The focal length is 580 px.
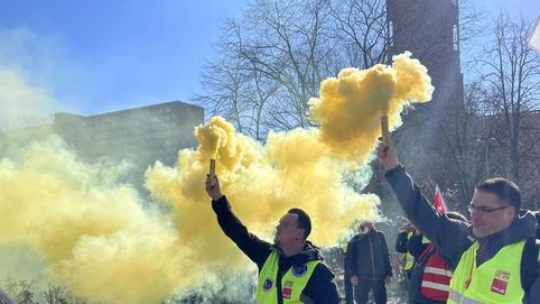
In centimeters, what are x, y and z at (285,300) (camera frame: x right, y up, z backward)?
(10, -102, -401)

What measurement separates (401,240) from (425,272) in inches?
154

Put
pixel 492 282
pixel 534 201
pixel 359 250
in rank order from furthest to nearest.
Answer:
pixel 534 201
pixel 359 250
pixel 492 282

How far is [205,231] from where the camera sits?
227 inches

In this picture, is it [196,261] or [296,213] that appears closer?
[296,213]

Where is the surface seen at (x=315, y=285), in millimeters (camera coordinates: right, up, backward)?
(314, -922, -4027)

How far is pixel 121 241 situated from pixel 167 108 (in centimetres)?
738

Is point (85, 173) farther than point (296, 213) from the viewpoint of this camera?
Yes

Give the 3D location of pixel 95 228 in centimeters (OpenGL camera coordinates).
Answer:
(-191, -83, -639)

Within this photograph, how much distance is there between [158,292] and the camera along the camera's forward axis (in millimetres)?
6045

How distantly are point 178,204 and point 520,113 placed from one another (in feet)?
88.2

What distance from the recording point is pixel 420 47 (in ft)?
89.4

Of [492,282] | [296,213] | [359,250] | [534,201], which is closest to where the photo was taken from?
[492,282]

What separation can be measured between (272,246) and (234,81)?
23.0m

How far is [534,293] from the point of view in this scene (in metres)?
2.87

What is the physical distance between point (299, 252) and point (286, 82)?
23.8m

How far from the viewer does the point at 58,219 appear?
6328 mm

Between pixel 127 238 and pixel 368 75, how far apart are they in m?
3.13

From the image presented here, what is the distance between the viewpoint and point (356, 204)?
5936 mm

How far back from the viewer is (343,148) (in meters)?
4.90

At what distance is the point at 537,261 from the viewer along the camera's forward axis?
2.93 m

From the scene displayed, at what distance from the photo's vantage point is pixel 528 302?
9.50ft
